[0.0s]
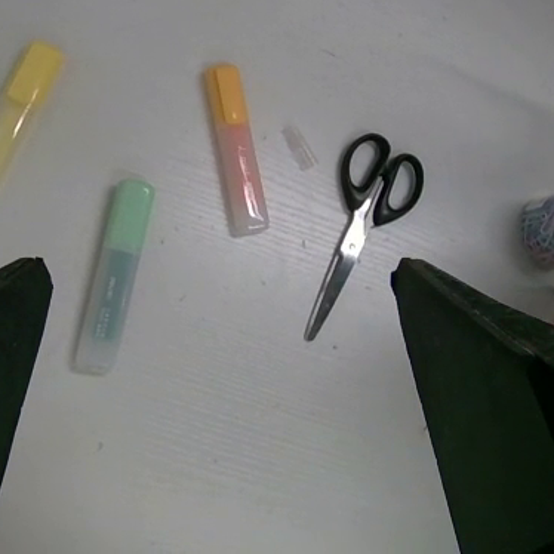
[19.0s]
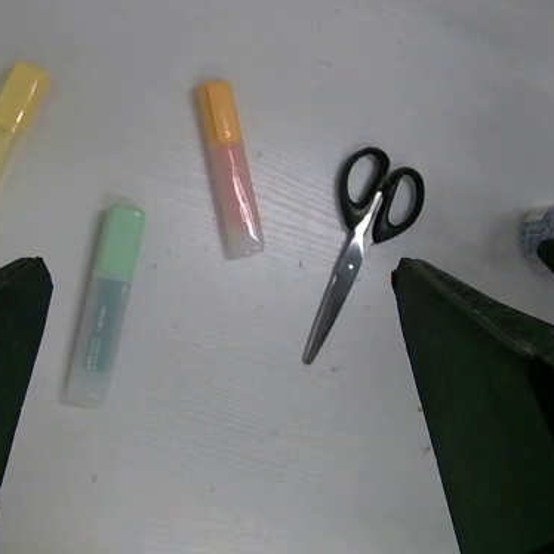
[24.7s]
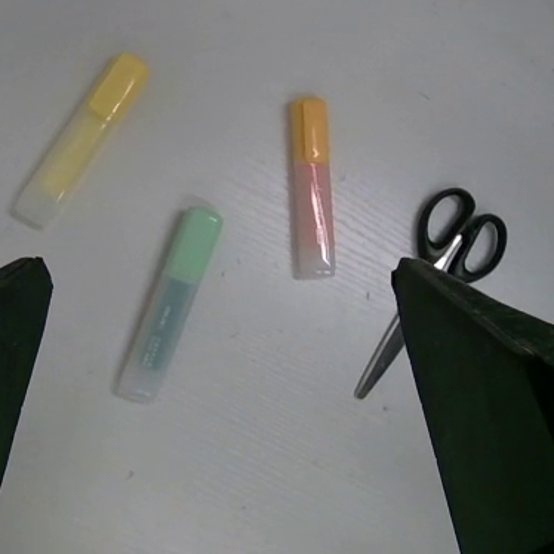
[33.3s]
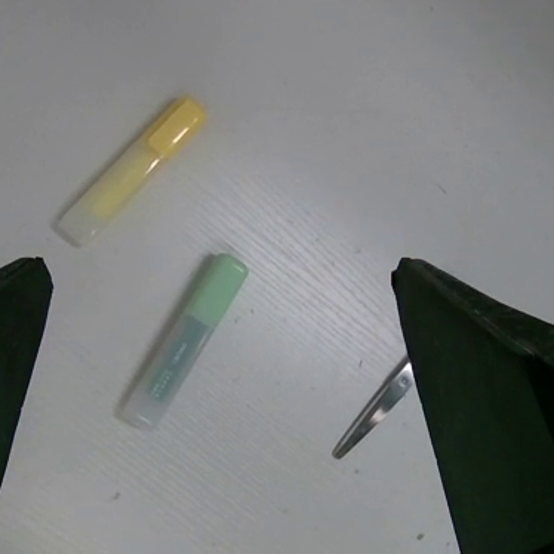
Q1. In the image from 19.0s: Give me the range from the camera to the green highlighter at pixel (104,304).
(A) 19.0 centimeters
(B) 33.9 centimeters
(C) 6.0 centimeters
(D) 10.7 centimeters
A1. B

